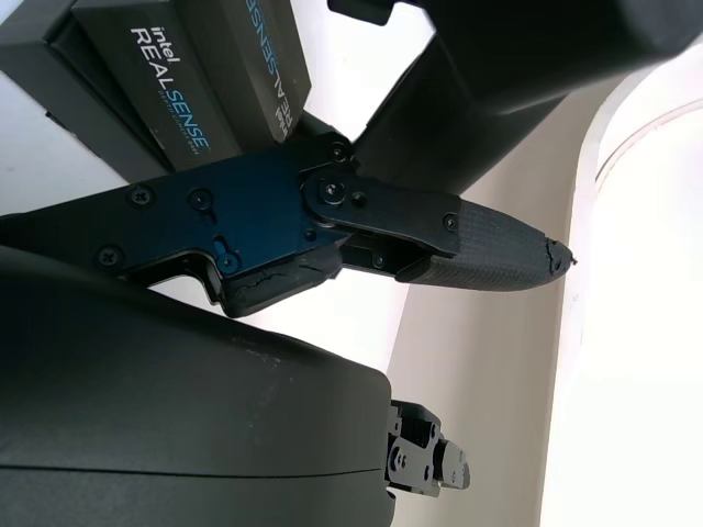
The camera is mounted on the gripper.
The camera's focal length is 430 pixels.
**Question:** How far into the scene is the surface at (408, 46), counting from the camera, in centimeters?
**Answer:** Around 64.3 cm.

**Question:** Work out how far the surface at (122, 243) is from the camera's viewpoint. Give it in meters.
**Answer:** Around 0.073 m.

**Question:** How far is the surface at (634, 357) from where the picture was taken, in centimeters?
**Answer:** Around 58.1 cm.

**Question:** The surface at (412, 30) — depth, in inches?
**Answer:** Around 25.7 in.

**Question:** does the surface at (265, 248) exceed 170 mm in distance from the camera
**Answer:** No.

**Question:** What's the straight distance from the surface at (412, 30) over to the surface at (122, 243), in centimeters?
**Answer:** Around 69.0 cm.

